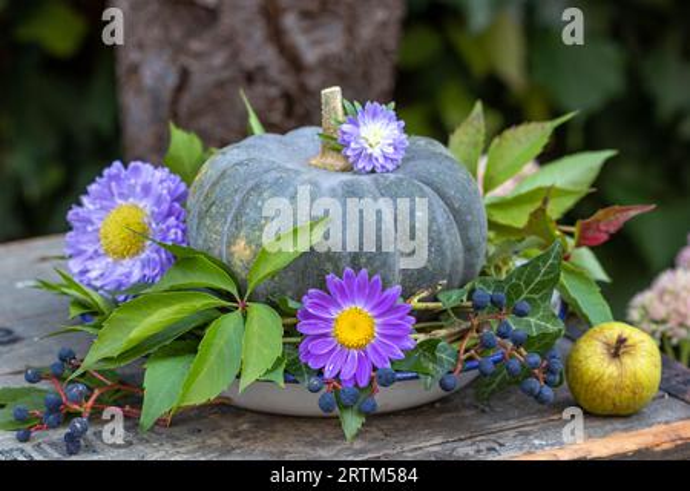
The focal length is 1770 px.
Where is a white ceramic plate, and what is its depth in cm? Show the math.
Position in the image: (312, 401)
Edge pixels: (223, 395), (477, 373)
Span in pixels = sqrt((477 - 223)^2 + (395 - 373)^2) = 255 px
Real span: about 14.9 cm
Depth = focal length * real span / span in pixels = 1770 * 14.9 / 255 = 103.4 cm
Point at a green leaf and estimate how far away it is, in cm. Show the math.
Position in the image: (146, 321)
Edge pixels: (82, 367), (212, 295)
Span in pixels = sqrt((212 - 82)^2 + (367 - 295)^2) = 149 px
Real span: about 8.4 cm
Depth = focal length * real span / span in pixels = 1770 * 8.4 / 149 = 99.8 cm
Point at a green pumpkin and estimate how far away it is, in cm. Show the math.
Position in the image: (293, 171)
Edge pixels: (189, 198), (486, 226)
Span in pixels = sqrt((486 - 189)^2 + (226 - 198)^2) = 298 px
Real span: about 17.7 cm
Depth = focal length * real span / span in pixels = 1770 * 17.7 / 298 = 105.1 cm
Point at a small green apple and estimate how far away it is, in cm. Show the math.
Position in the image: (614, 370)
Edge pixels: (571, 392), (657, 347)
Span in pixels = sqrt((657 - 571)^2 + (392 - 347)^2) = 97 px
Real span: about 5.6 cm
Depth = focal length * real span / span in pixels = 1770 * 5.6 / 97 = 102.2 cm
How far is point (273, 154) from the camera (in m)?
1.094
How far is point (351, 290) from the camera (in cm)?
99.8
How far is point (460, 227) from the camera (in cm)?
105.9
